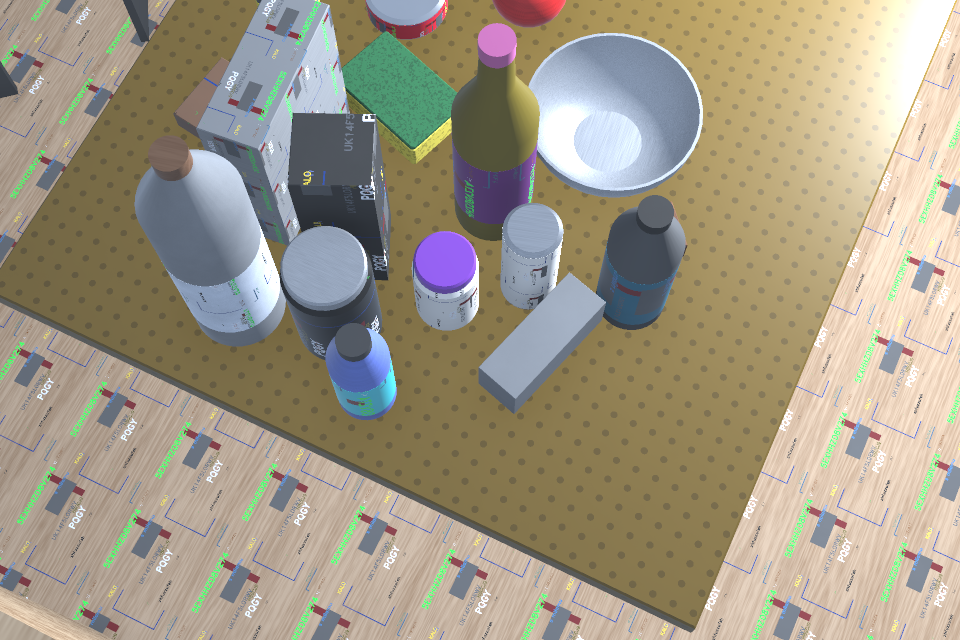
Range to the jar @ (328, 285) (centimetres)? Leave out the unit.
111.4
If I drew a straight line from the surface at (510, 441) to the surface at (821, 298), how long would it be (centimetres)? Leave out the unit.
33.1
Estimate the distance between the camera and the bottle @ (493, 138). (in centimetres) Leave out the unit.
110.5
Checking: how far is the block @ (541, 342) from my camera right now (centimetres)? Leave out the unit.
120.2
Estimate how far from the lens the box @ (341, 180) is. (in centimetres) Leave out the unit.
108.3
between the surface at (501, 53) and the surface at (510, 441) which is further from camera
surface at (510, 441)
